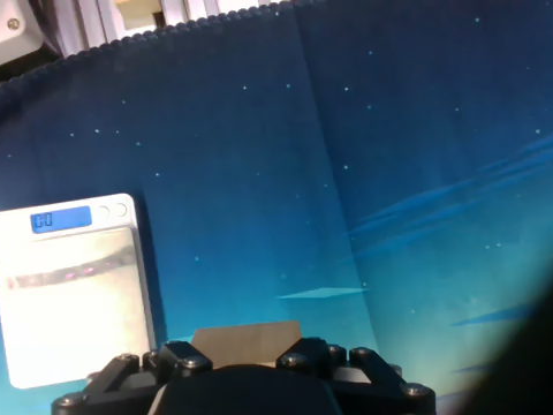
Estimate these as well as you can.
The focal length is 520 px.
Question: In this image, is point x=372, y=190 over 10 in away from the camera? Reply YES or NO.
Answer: YES

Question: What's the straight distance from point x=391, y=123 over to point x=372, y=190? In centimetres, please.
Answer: 5.1 cm

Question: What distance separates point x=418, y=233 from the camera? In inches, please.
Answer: 15.3 in

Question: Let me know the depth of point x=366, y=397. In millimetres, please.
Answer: 120 mm

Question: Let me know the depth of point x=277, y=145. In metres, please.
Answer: 0.383 m

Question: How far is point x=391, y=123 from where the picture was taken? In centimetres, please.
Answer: 38.8 cm

